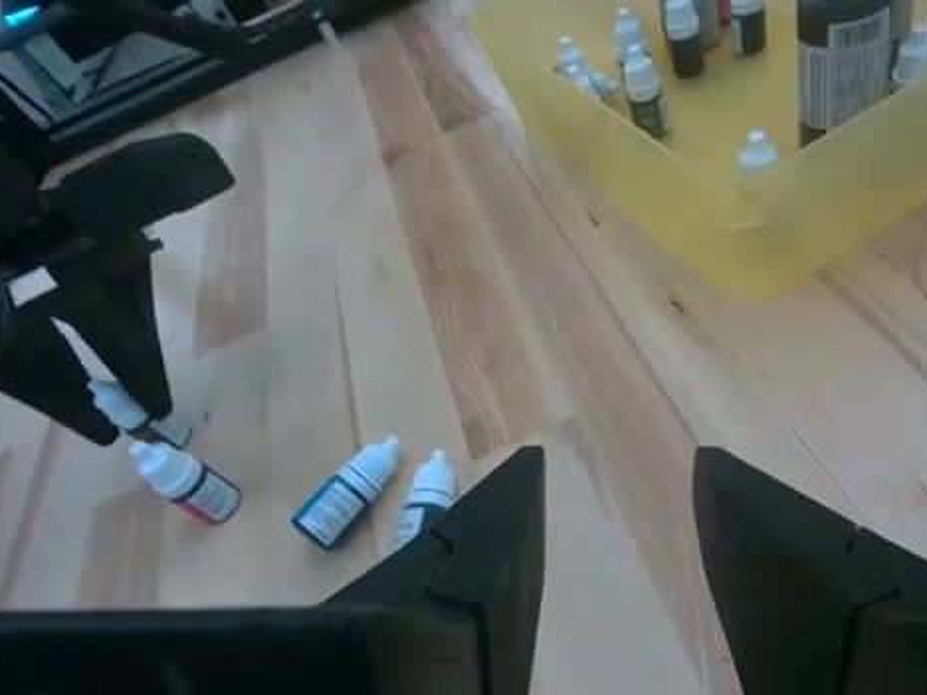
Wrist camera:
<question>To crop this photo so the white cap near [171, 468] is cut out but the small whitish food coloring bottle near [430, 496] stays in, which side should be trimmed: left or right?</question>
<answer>left</answer>
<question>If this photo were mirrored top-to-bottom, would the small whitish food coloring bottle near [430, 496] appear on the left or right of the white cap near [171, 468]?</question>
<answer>right</answer>
